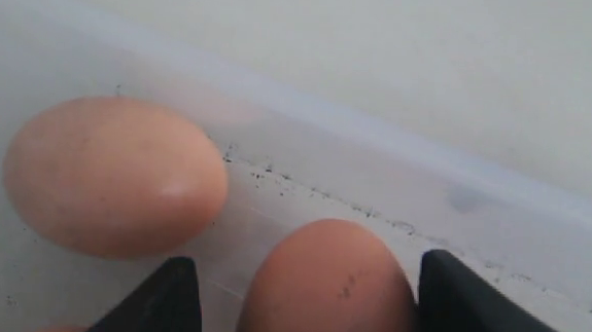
The off-center distance of the brown egg at pixel 113,176 from the gripper centerline is 46 mm to the left.
Looking through the camera, the brown egg at pixel 113,176 is about 122 mm away.
In the end effector frame, the vertical misalignment between the approach axis and the brown egg at pixel 113,176 is 25 mm up.
